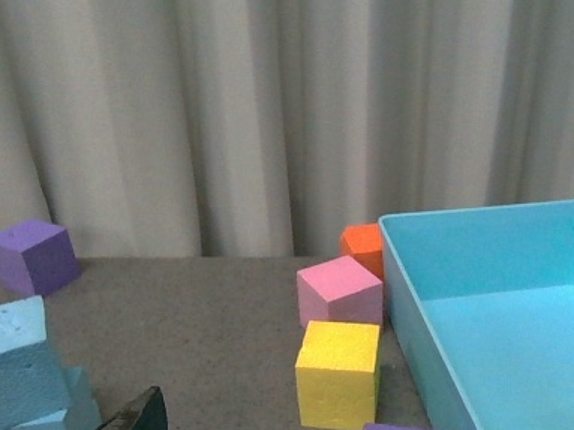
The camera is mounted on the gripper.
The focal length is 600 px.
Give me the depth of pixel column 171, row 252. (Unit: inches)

28.9 in.

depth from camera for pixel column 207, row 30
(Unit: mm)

640 mm.

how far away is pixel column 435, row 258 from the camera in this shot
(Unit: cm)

59.3 cm.

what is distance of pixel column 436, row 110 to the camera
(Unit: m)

0.683 m.

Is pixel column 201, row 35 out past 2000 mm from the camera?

No.

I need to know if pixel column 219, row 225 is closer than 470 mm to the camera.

No.

